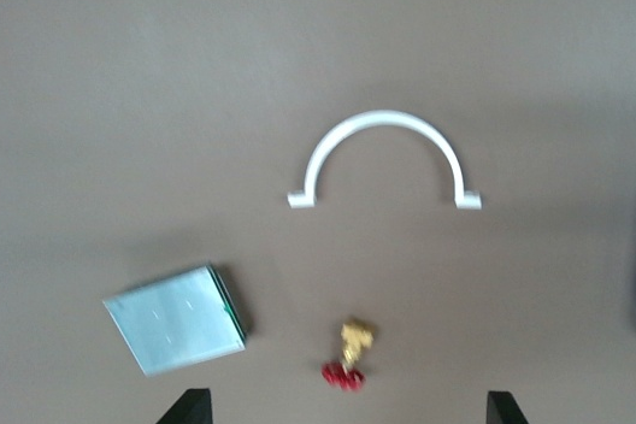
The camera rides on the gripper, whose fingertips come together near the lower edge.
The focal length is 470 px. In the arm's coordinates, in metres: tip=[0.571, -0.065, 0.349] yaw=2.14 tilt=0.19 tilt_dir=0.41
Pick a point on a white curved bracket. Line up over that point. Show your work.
White curved bracket: pixel (466, 199)
Where the gripper would land: (379, 206)
Error right in the image ~ 0.090 m
Error up in the image ~ 0.011 m
Image right, in the arm's axes = (cos(yaw), sin(yaw)) = (cos(2.14), sin(2.14)) = (-0.539, 0.842)
Image up, in the arm's axes = (-sin(yaw), cos(yaw)) = (-0.842, -0.539)
Move = error right * image right + error up * image up = 0.090 * (-0.539, 0.842) + 0.011 * (-0.842, -0.539) = (-0.058, 0.070) m
Target = tip + move = (0.571, -0.065) + (-0.058, 0.070) = (0.513, 0.005) m
Distance to move = sqrt((-0.058)**2 + 0.070**2) = 0.091 m
Lined up before the move (within 0.02 m)? 0.091 >= 0.02, so no
